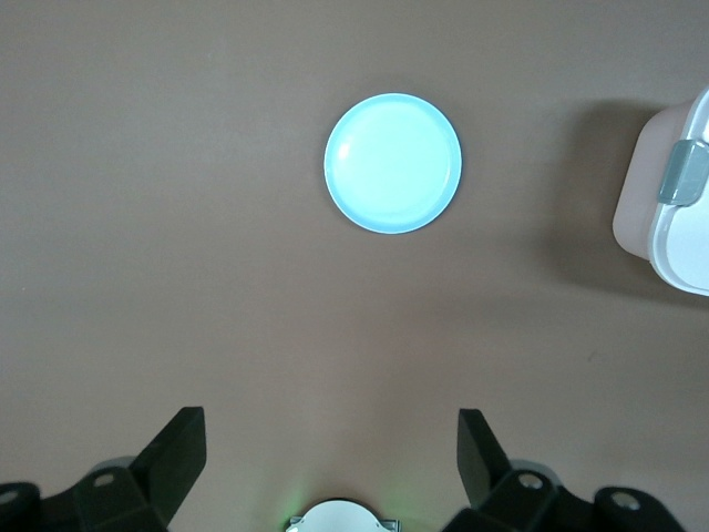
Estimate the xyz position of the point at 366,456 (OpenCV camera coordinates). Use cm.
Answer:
(1.3, 30.4, 70.1)

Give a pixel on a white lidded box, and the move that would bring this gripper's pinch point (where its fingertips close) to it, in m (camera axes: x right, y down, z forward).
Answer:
[676,200], offset (0.338, -0.135, 0.274)

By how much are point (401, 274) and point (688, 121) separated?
1.223ft

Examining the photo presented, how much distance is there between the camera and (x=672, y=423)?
66.1 cm

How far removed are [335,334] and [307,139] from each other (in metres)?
0.289

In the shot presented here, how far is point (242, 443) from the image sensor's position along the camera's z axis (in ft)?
2.325

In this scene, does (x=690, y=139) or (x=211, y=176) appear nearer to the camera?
(x=690, y=139)

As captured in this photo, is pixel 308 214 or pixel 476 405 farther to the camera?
pixel 476 405

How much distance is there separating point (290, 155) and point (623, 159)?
0.458 meters

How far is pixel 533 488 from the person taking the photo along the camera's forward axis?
0.102 metres

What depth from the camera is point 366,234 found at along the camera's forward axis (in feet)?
2.044

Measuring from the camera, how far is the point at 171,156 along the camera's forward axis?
614mm

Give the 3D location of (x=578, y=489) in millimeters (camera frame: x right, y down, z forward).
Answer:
(360, 357, 695)

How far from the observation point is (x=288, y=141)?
601 mm

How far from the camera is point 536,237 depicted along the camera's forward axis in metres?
0.612

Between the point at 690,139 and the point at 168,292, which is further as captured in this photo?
the point at 168,292

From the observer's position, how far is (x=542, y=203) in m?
0.601

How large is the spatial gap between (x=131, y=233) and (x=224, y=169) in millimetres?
176

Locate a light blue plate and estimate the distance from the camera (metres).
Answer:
(392, 163), 0.593 metres
